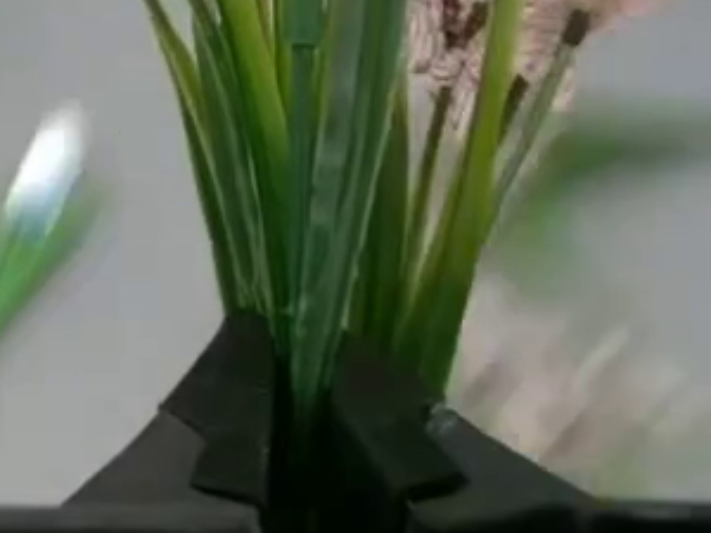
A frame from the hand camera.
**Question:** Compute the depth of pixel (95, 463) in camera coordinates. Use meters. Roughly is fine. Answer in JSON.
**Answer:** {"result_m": 0.36}

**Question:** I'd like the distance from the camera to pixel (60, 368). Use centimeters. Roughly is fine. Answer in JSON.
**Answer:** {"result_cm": 38}

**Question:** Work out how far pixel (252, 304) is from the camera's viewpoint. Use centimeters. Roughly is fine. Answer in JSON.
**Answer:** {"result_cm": 10}

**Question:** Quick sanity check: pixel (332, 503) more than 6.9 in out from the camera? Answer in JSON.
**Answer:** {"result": false}

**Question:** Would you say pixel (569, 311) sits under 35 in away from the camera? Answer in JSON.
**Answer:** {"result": true}

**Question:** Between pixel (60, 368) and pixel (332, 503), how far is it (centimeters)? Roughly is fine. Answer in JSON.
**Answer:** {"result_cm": 34}

